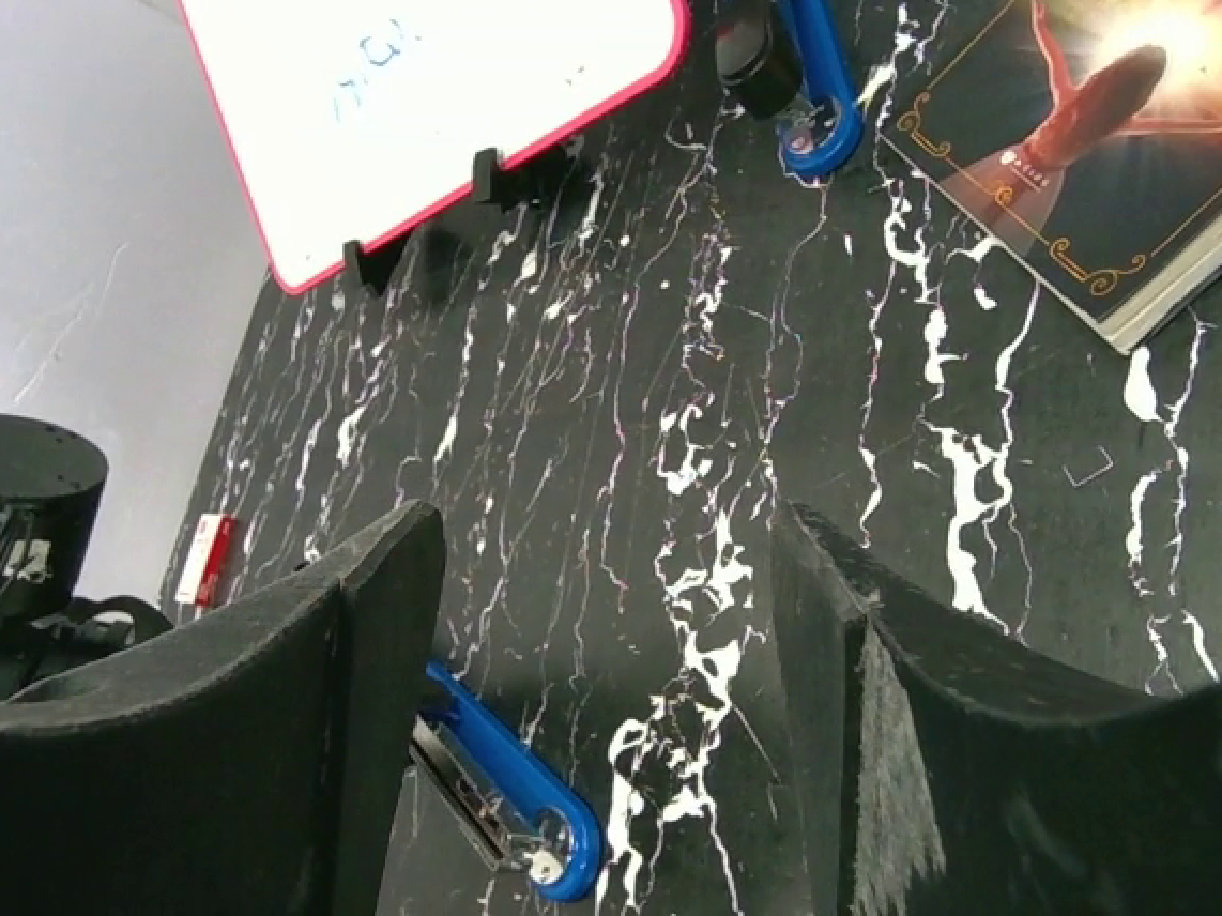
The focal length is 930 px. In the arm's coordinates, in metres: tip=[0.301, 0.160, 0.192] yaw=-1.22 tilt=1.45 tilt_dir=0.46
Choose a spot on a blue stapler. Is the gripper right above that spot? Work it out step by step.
Blue stapler: pixel (525, 818)
Where the gripper would land: (1055, 701)
Error right in the image: about -0.211 m
Error up in the image: about -0.011 m
Image right, in the arm's axes = (cos(yaw), sin(yaw)) = (cos(-1.22), sin(-1.22)) = (0.344, -0.939)
Image up, in the arm's axes = (-sin(yaw), cos(yaw)) = (0.939, 0.344)
Move = error right * image right + error up * image up = -0.211 * (0.344, -0.939) + (-0.011) * (0.939, 0.344) = (-0.083, 0.194) m
New position = tip + move = (0.301, 0.160) + (-0.083, 0.194) = (0.218, 0.354) m
Length of the move = sqrt((-0.083)^2 + 0.194^2) = 0.211 m
Lined up (within 0.02 m)? 0.211 >= 0.02, so no
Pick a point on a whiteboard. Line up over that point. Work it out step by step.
Whiteboard: pixel (431, 26)
Where the gripper would land: (1055, 701)
Error right in the image: about -0.210 m
Error up in the image: about 0.383 m
Image right, in the arm's axes = (cos(yaw), sin(yaw)) = (cos(-1.22), sin(-1.22)) = (0.344, -0.939)
Image up, in the arm's axes = (-sin(yaw), cos(yaw)) = (0.939, 0.344)
Move = error right * image right + error up * image up = -0.210 * (0.344, -0.939) + 0.383 * (0.939, 0.344) = (0.287, 0.329) m
New position = tip + move = (0.301, 0.160) + (0.287, 0.329) = (0.588, 0.489) m
Length of the move = sqrt(0.287^2 + 0.329^2) = 0.437 m
Lined up to begin with (within 0.02 m)? 0.437 >= 0.02, so no
